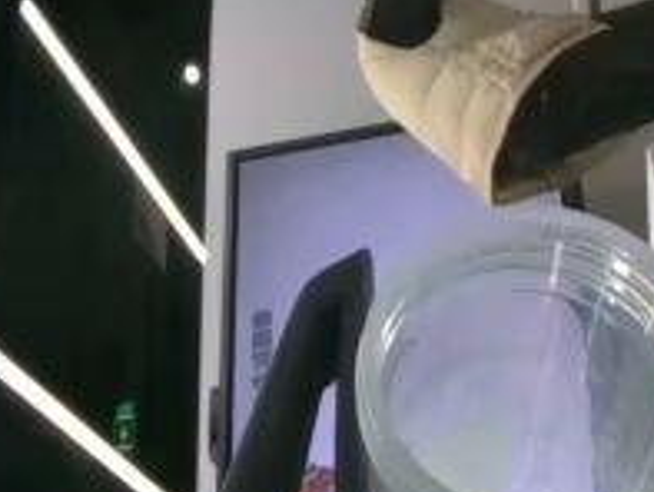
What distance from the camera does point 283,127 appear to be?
4264mm

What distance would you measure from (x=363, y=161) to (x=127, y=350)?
6.858 ft

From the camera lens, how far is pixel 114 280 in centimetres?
521.3

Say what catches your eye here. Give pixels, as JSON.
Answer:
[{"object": "tube", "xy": [542, 457]}]

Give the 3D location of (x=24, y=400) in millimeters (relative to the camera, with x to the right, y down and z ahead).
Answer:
(-1251, 652, 4554)

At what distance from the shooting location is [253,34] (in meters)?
4.54

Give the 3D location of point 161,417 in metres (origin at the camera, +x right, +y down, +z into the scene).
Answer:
(-0.788, 0.831, 5.209)

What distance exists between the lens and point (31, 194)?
495.0cm

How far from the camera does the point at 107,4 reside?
5.63m

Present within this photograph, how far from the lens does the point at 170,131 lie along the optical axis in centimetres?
569.9

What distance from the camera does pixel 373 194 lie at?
3464 millimetres

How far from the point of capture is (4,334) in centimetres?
459.4
